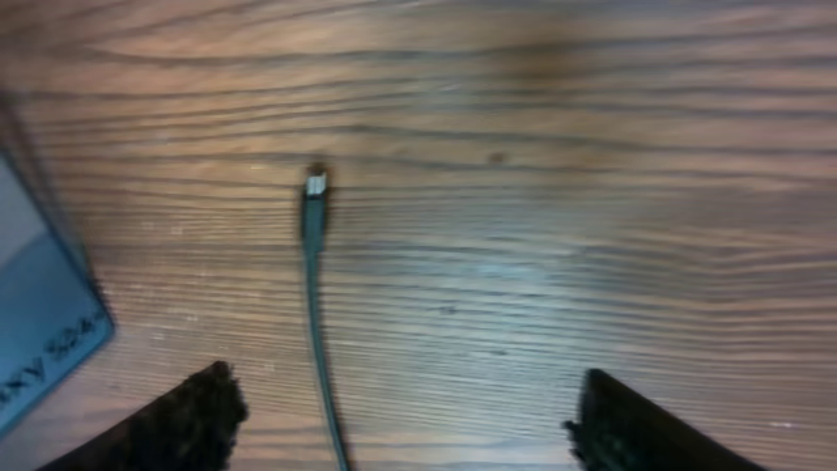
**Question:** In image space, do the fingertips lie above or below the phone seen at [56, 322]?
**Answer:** below

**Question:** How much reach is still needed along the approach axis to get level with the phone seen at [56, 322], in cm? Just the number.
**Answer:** 7.3

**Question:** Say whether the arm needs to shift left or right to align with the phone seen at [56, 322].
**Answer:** left

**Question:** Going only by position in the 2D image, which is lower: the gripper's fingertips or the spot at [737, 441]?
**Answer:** the spot at [737, 441]

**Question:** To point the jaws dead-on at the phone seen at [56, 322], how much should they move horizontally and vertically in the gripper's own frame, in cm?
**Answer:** left by 15.2 and down by 3.7

